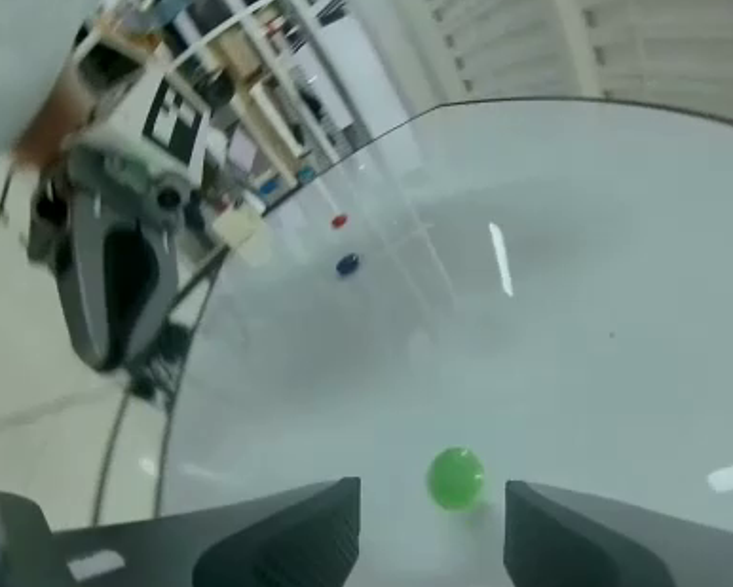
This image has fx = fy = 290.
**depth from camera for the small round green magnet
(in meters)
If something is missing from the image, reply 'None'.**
0.104

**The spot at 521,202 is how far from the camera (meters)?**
0.260

